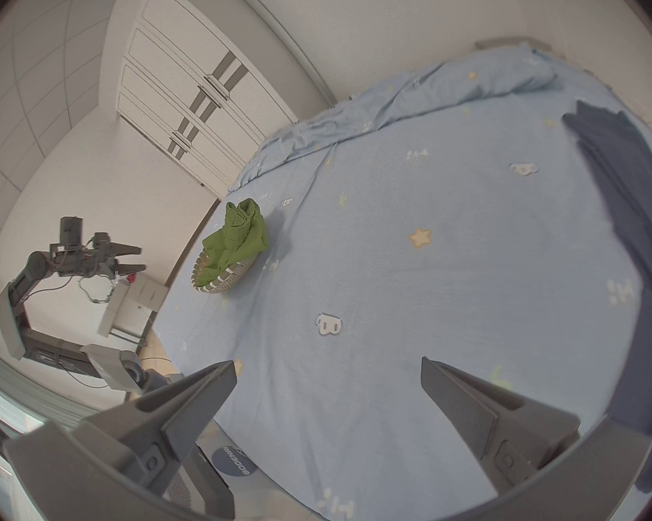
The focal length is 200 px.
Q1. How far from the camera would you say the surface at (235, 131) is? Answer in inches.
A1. Roughly 53.6 inches

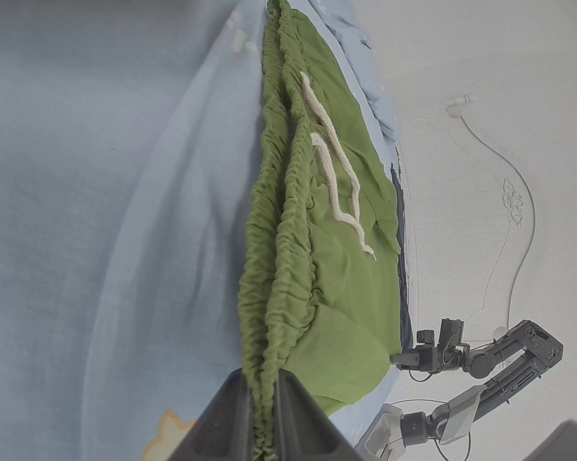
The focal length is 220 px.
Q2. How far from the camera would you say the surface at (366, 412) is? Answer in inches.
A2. Roughly 11.9 inches

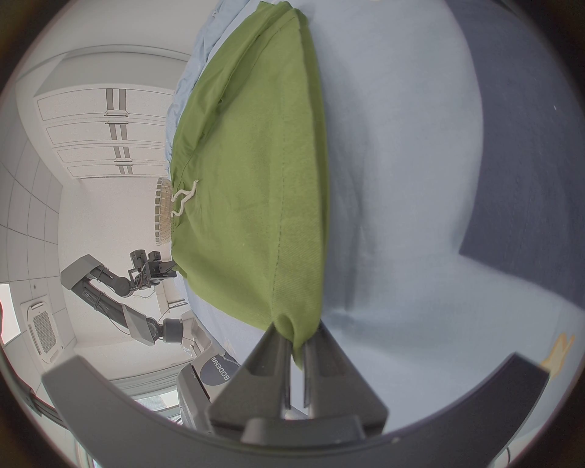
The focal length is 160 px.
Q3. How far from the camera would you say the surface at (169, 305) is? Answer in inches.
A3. Roughly 100.5 inches

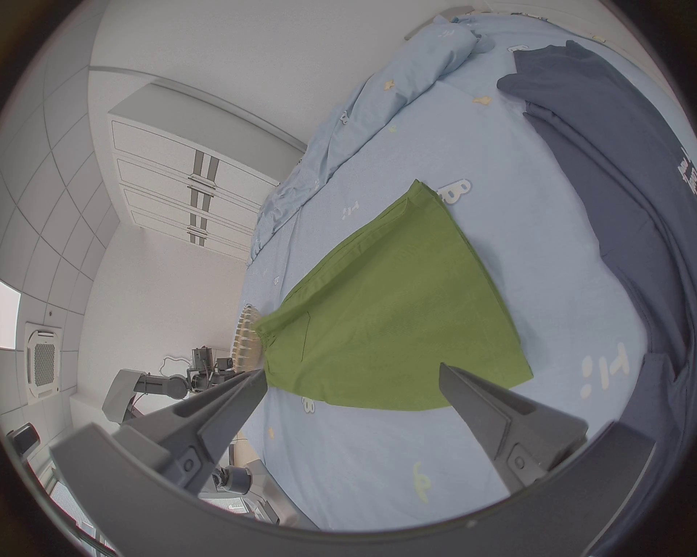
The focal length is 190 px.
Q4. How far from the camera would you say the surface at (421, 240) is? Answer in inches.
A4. Roughly 8.8 inches

